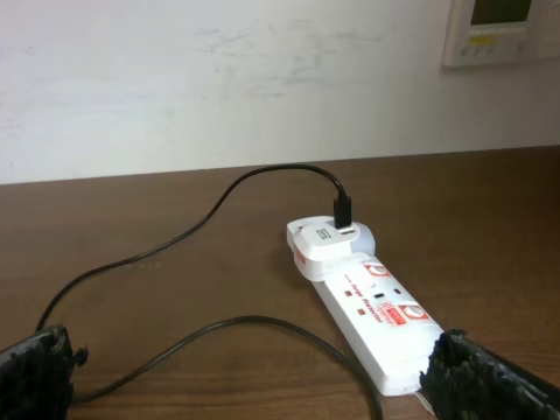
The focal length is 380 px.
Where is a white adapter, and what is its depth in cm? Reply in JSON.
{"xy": [390, 328], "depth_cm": 28.4}
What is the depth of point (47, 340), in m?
0.084
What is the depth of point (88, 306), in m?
0.360
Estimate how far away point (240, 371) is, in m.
0.288
